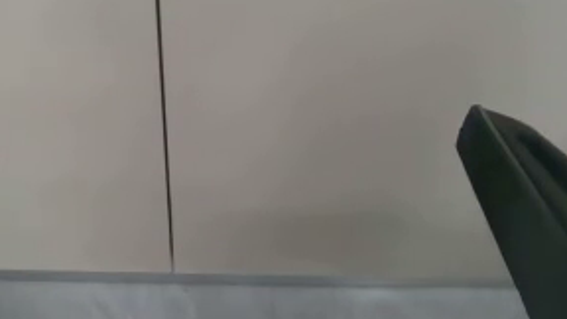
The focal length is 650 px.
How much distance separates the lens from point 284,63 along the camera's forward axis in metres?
0.453

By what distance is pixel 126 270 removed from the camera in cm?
64.7

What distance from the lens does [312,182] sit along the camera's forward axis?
1.841 ft

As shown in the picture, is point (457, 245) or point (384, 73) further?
point (457, 245)

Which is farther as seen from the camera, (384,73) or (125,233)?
(125,233)

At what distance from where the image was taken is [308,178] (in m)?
0.558

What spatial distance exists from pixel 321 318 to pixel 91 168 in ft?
1.234

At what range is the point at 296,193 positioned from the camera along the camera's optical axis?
574mm

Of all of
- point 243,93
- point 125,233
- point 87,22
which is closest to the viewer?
point 87,22

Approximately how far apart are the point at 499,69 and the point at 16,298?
582mm

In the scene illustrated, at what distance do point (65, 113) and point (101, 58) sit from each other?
6.3 centimetres

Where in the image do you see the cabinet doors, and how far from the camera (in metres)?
(343, 34), 0.439 metres

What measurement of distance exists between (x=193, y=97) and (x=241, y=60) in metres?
0.049

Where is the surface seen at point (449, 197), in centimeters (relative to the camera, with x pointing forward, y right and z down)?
(59.9, 14.3, 3.4)

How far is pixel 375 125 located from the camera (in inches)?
20.24

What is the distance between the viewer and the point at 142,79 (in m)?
0.449

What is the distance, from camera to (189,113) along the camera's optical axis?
480 mm

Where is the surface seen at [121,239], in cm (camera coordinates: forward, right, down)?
(60.1, -15.5, 7.6)
